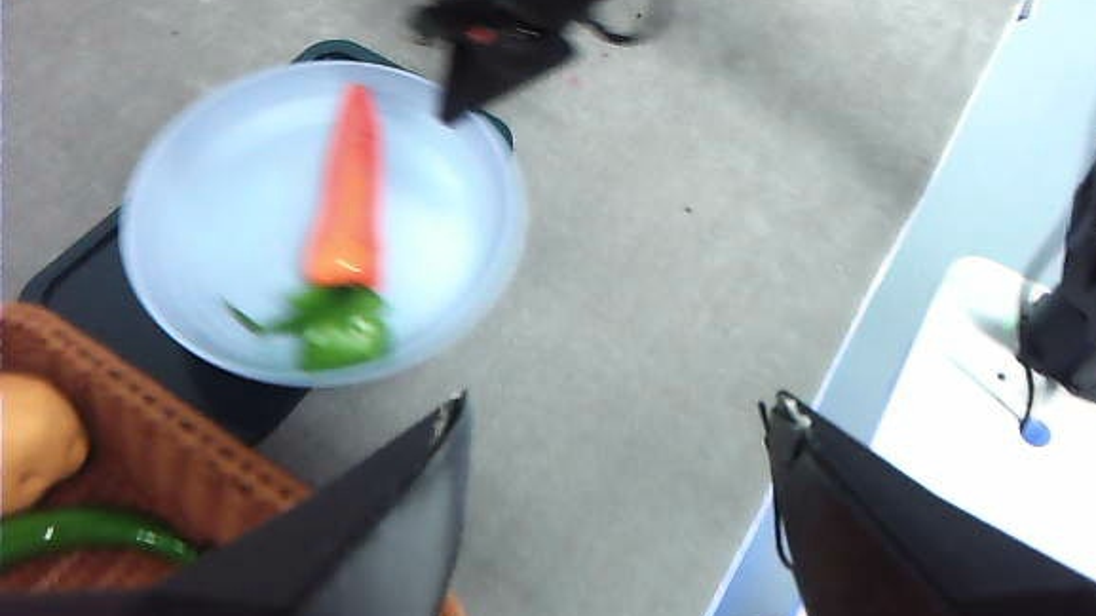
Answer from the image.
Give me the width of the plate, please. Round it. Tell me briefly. I'd say 23 cm.
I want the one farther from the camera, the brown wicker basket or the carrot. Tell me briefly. That's the carrot.
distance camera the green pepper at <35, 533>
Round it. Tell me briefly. Somewhere near 37 cm.
